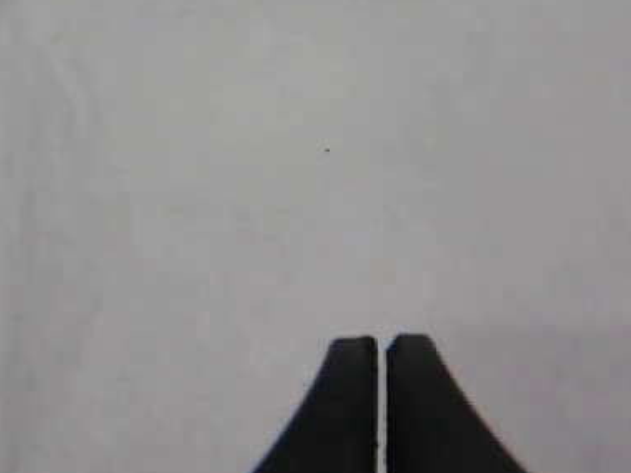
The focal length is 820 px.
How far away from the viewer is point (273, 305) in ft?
0.776

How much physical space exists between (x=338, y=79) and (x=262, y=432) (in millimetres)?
132

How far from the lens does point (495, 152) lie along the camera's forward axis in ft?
0.890

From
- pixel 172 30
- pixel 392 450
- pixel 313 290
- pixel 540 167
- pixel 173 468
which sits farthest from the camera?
pixel 172 30

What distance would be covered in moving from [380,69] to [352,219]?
69 mm

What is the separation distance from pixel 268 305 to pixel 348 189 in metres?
0.049

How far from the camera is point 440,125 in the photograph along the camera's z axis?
0.278 metres

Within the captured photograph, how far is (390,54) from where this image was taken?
0.299 meters

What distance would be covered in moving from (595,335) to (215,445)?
4.24 inches

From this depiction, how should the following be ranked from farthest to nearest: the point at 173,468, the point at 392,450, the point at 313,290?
the point at 313,290, the point at 173,468, the point at 392,450

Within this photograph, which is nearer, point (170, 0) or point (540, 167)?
point (540, 167)

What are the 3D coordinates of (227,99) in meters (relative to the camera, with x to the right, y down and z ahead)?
(-0.031, -0.048, 0.285)

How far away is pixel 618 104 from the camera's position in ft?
0.934

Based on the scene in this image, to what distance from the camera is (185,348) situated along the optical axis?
0.229 m

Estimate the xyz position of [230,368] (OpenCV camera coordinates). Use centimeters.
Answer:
(-2.2, 3.5, 22.6)

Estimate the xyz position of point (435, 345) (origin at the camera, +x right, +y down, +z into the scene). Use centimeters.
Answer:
(3.3, 3.0, 22.8)

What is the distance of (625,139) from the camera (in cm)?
27.5

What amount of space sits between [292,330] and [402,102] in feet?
0.319

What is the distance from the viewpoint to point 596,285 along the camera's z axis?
24.0 centimetres

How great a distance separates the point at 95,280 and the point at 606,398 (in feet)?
0.477

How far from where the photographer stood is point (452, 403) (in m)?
0.101

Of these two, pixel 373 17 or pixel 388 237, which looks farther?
pixel 373 17

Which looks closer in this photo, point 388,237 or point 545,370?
point 545,370
